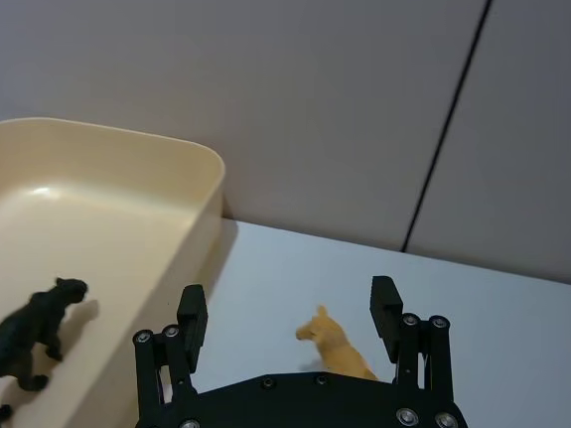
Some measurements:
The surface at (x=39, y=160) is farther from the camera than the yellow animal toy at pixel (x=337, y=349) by 6.1 inches.
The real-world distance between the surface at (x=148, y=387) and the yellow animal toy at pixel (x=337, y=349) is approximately 5.1 inches.
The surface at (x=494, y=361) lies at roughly 11.7 inches from the camera.
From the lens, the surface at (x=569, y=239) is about 12.6 inches away.
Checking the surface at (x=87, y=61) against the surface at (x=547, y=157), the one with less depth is the surface at (x=547, y=157).
